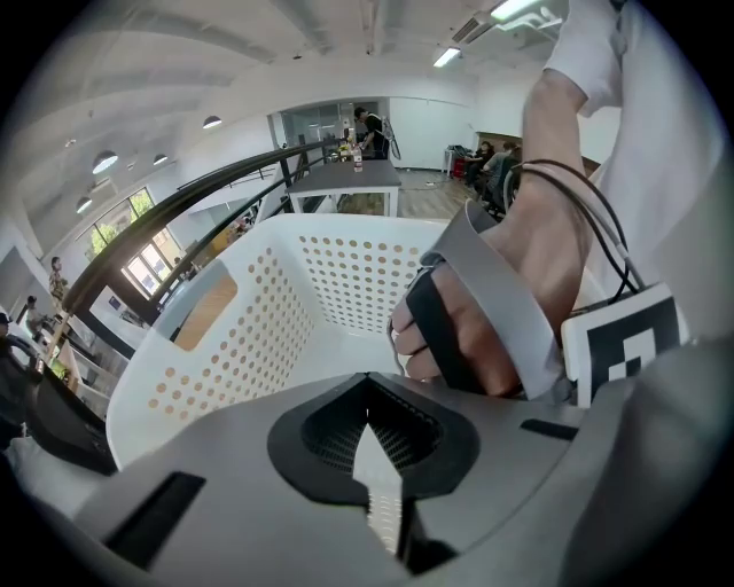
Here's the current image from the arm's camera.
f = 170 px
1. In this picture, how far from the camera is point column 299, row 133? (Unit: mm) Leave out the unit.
3854
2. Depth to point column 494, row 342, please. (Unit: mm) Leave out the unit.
64
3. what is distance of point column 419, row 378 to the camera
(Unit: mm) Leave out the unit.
102
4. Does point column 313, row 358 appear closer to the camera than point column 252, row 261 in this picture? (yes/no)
no
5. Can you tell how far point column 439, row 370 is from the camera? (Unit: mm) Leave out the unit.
91
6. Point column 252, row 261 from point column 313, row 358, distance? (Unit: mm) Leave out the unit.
181
